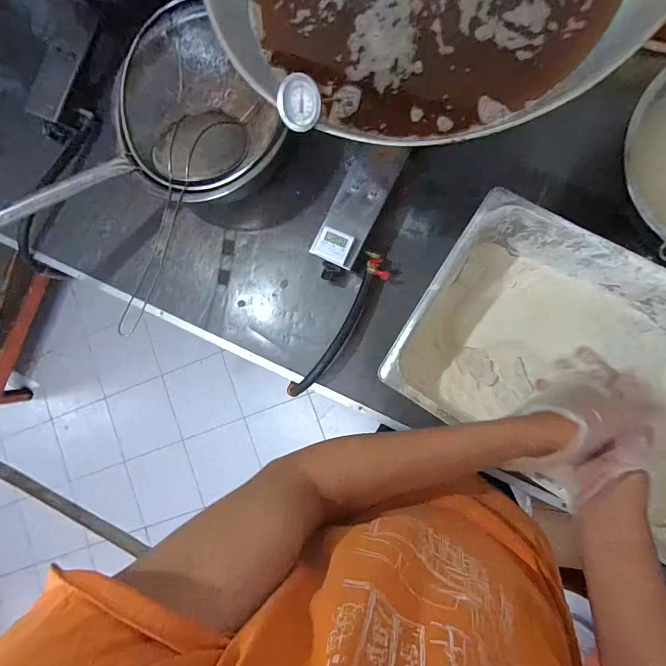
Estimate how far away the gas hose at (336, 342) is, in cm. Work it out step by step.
Edges: (373, 276), (291, 397)
Real size ≈ 27.1 cm
Size in pixels = √((373 - 291)² + (397 - 276)²) = 146 px
Focal length ≈ 370 px
Distance = focal length · real size / size in pixels = 370 · 27.1 / 146 = 68.7 cm
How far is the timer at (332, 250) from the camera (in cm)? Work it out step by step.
Edges: (309, 251), (349, 266)
Real size ≈ 7.3 cm
Size in pixels = √((349 - 309)² + (266 - 251)²) = 43 px
Distance = focal length · real size / size in pixels = 370 · 7.3 / 43 = 62.8 cm
